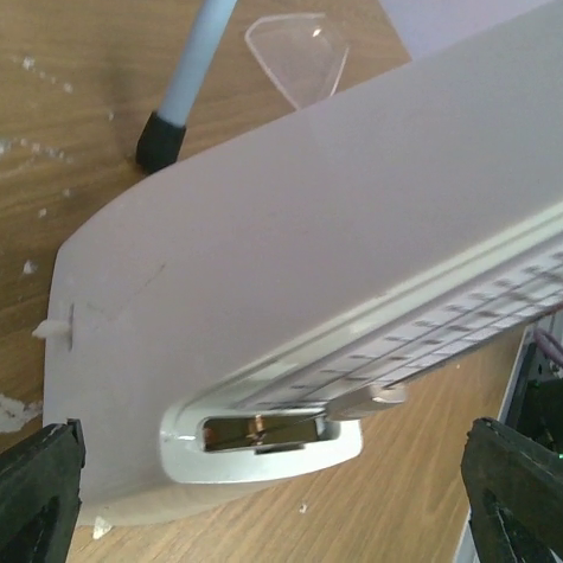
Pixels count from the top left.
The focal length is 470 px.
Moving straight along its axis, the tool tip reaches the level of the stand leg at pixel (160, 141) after 147 mm.
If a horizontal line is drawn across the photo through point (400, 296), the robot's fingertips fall below it.
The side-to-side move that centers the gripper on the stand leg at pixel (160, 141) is 50 mm to the left.
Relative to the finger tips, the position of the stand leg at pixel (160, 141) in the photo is higher.
